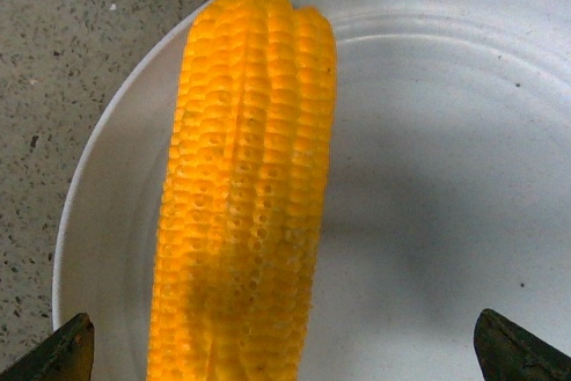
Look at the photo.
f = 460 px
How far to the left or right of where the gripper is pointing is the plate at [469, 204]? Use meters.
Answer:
0.068 meters right
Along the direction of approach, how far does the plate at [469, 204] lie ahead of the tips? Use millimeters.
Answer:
62 millimeters
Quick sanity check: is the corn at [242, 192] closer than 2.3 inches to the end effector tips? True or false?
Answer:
true
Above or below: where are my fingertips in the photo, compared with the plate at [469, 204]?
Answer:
below
